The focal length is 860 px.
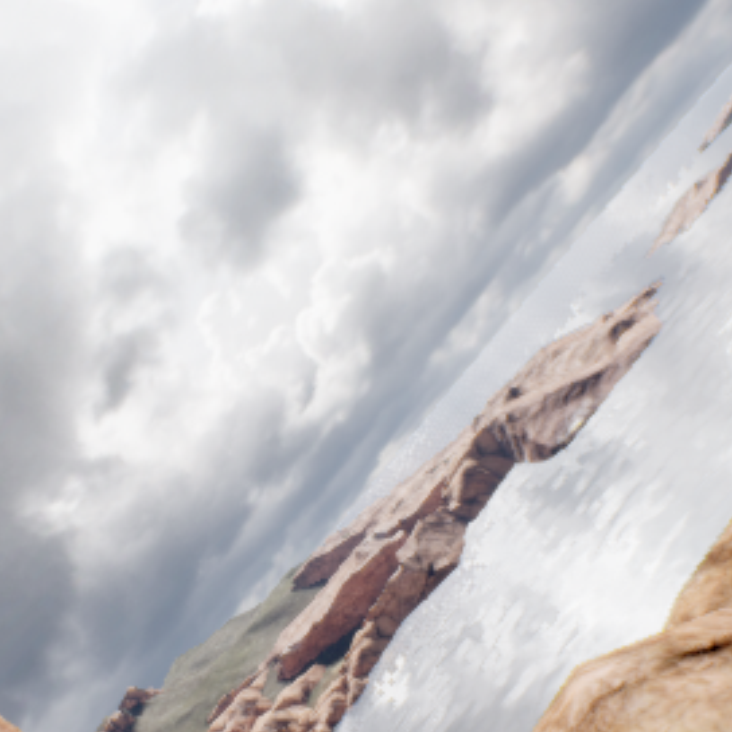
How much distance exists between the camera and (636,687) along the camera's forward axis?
161 inches

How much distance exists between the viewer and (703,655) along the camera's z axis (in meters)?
4.16

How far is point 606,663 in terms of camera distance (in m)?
4.80

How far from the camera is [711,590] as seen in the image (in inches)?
243
